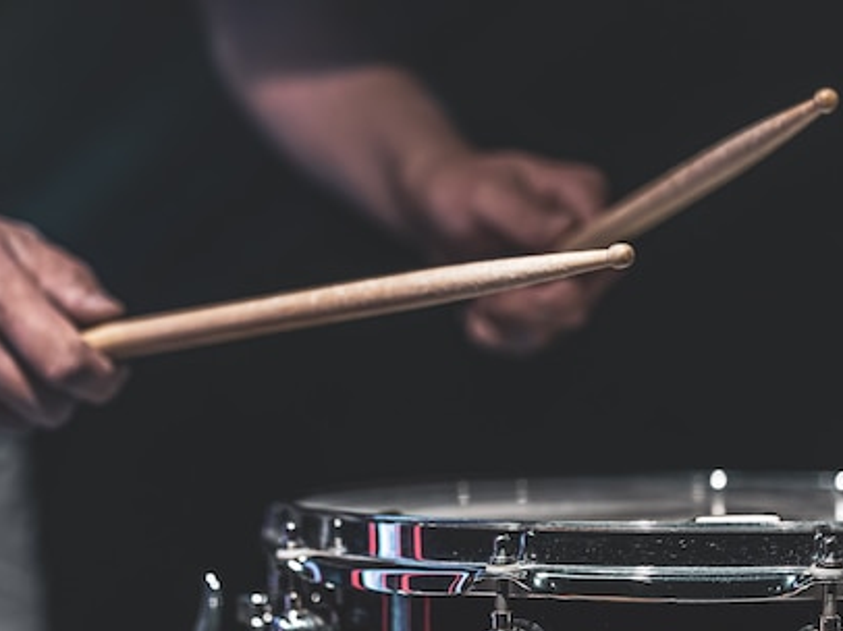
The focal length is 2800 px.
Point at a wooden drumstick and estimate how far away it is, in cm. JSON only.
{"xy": [345, 302], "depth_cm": 111.9}
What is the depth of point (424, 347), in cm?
159.5
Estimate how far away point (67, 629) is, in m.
1.666
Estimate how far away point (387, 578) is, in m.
1.072
